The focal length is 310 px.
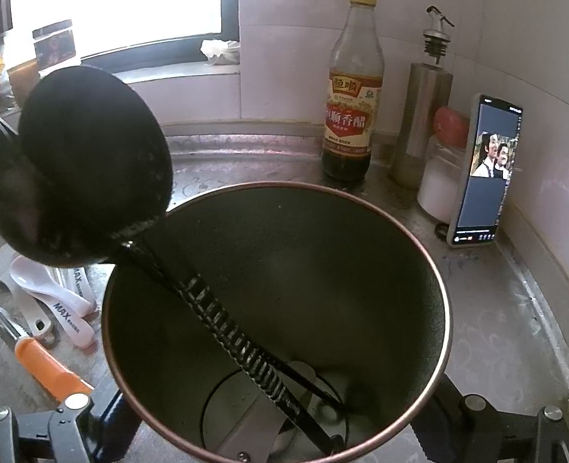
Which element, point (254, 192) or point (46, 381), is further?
point (46, 381)

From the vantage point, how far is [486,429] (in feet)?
0.18

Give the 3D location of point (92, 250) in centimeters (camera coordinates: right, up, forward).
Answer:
(-4.4, -0.4, 6.2)

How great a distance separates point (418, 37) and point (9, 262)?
0.57 m

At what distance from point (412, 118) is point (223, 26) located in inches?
12.65

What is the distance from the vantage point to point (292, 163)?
0.42 m

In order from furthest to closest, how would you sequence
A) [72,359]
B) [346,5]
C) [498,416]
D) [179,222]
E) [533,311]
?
[346,5], [533,311], [72,359], [179,222], [498,416]

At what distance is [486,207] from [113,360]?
0.34 m

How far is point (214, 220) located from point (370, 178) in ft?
1.10

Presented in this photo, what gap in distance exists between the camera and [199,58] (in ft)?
1.45

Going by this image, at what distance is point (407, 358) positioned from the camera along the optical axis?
3.67 inches

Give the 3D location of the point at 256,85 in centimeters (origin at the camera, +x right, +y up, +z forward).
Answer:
(-3.6, 20.0, 38.8)

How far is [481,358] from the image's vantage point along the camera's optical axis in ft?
0.65

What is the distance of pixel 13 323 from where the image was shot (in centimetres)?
18.5

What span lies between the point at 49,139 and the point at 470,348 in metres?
0.28

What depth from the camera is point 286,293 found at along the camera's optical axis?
0.445 feet

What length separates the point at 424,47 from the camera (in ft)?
1.08

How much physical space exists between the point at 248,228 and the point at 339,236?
3.5 cm

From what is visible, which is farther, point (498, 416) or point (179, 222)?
point (179, 222)

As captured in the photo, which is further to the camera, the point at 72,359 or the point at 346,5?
the point at 346,5

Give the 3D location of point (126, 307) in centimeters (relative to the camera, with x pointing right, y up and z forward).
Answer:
(-4.7, -2.2, 8.2)

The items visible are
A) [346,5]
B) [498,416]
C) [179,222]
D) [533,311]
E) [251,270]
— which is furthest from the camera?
[346,5]

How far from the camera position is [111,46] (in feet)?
1.48
